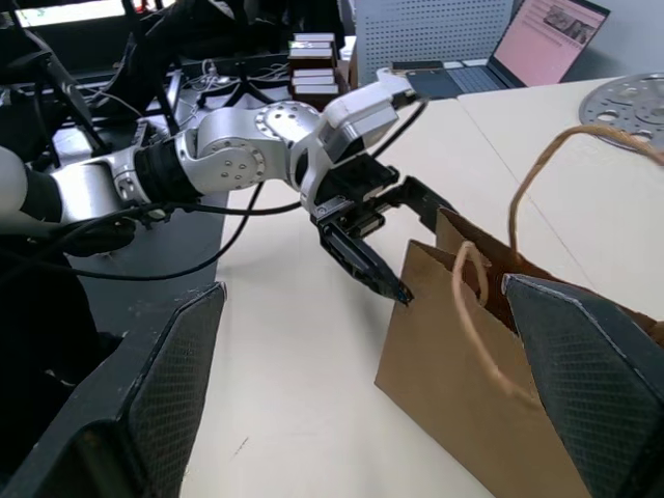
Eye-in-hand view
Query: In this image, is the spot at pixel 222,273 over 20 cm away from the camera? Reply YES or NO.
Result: YES
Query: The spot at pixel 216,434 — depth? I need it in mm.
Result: 326 mm
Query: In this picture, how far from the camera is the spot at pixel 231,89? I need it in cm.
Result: 180.2 cm
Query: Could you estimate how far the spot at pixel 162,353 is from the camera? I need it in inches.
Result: 2.6 in
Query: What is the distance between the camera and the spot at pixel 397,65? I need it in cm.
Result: 107.0 cm
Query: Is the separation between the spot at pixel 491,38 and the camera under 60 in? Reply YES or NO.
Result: YES
